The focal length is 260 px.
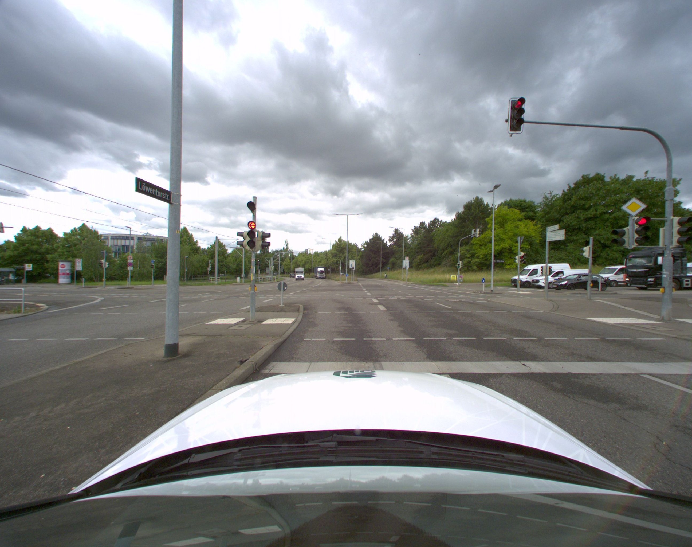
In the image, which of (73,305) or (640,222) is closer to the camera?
(73,305)

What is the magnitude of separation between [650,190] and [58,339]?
6443 cm

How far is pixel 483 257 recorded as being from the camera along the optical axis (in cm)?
4717

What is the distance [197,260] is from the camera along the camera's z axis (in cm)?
5656

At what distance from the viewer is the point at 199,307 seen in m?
12.1

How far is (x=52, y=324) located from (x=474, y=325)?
13.0 m

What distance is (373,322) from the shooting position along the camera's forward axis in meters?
7.94

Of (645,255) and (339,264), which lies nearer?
(645,255)

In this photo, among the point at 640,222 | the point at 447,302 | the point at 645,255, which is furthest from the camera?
the point at 640,222

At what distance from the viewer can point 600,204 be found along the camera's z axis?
138ft

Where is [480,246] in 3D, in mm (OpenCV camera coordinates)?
(24379, -4782, 48532)

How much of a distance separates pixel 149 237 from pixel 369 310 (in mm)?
84029

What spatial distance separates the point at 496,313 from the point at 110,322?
13162 millimetres

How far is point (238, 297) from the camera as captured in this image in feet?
54.7

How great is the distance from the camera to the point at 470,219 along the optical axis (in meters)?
51.9

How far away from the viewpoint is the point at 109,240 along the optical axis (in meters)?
69.2

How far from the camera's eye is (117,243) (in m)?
68.8

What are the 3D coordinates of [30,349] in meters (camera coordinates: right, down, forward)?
(-6.66, 1.59, 5.39)

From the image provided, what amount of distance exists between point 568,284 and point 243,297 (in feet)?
86.2

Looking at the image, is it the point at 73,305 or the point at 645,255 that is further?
the point at 645,255

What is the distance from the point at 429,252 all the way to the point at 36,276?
8931 cm

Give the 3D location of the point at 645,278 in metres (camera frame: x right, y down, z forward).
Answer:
(25.15, 0.57, 22.06)

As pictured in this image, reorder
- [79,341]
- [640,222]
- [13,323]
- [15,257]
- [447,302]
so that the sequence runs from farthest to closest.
1. [15,257]
2. [640,222]
3. [447,302]
4. [13,323]
5. [79,341]
